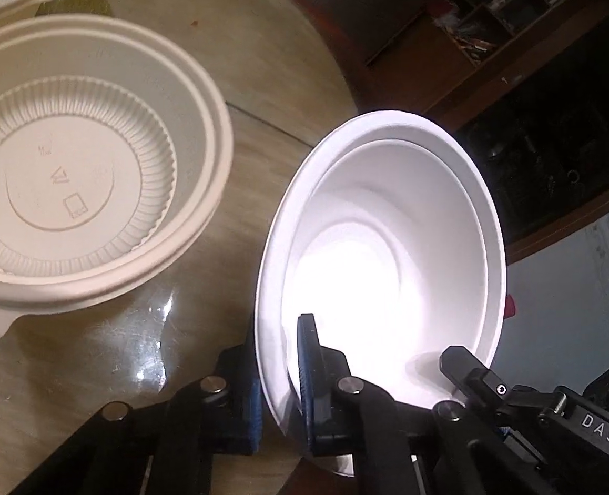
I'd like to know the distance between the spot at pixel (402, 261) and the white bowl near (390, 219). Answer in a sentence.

Between the spot at pixel (402, 261) and the white bowl near (390, 219), the distance is 0.025 metres.

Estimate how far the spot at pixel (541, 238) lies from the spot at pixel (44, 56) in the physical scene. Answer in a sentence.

The 3D distance between the spot at pixel (44, 56) and the spot at pixel (541, 238) comes to 1.796 metres.

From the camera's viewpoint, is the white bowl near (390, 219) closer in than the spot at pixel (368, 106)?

yep

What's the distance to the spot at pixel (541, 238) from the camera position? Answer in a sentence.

In this image, the depth of the spot at pixel (541, 238) is roughly 1.312 metres.

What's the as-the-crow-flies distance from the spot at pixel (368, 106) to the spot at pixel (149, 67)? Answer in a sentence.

The spot at pixel (368, 106) and the spot at pixel (149, 67) sit about 0.337 metres from each other.

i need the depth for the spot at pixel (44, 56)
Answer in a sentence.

The spot at pixel (44, 56) is at a depth of 0.101 metres.

